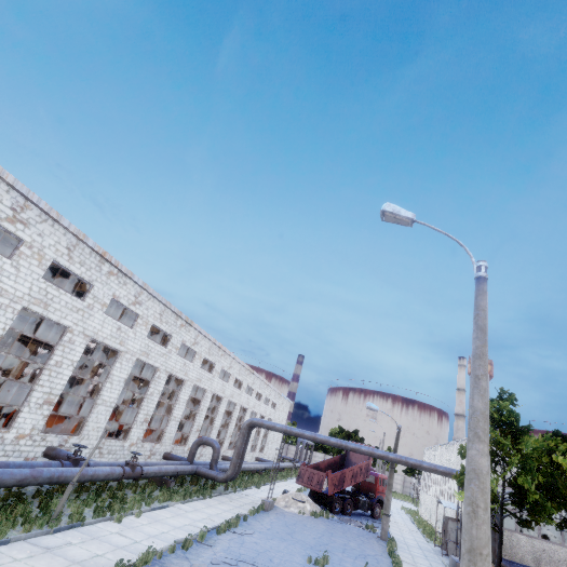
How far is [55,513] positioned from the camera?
1266 centimetres

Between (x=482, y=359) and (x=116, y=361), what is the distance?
2215 centimetres

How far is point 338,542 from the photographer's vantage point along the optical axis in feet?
66.4

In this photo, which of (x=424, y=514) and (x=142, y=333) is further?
(x=424, y=514)

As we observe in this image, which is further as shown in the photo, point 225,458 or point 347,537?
point 225,458

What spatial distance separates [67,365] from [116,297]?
448 cm

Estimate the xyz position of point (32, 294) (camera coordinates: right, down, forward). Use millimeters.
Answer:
(-11640, 479, 17118)

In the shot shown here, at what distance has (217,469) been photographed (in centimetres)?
2653

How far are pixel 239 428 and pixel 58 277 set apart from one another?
1145 inches

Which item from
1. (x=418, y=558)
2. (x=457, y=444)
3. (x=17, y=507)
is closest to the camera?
(x=17, y=507)

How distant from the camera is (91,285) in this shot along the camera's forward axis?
66.3 feet

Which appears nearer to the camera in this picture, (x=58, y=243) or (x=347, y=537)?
(x=58, y=243)

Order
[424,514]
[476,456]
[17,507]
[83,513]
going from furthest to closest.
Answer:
1. [424,514]
2. [83,513]
3. [17,507]
4. [476,456]

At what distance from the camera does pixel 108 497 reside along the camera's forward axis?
16616mm

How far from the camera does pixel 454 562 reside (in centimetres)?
2041

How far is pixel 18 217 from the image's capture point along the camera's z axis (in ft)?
52.3

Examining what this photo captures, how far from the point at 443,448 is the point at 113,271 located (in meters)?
34.6

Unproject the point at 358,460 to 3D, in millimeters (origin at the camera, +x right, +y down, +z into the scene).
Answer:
(7299, 17014, 33334)

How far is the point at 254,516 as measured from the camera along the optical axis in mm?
21333

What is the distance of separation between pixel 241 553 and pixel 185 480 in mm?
12876

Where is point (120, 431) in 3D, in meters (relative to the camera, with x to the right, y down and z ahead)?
(-13.15, 12.03, 29.64)

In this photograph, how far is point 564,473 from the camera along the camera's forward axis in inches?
663

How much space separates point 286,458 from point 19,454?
68.6 m
